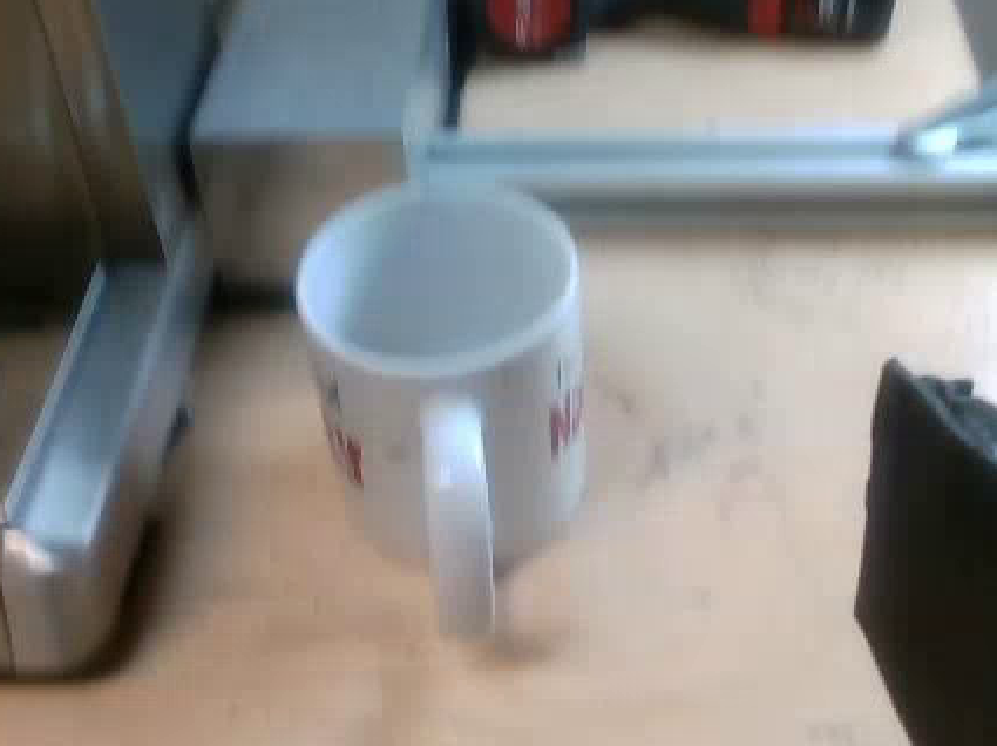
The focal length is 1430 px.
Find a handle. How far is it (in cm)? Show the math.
Pixel: (458, 510)
Edge pixels: (448, 396), (468, 637)
Size in pixels = sqrt((468 - 448)**2 + (637 - 396)**2) = 242 px
Real size ~ 6.5 cm
Distance from the camera = focal length * real size / size in pixels = 1430 * 6.5 / 242 = 38.4 cm
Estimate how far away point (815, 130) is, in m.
0.548
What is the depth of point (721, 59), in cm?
63.4
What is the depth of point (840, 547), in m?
0.430
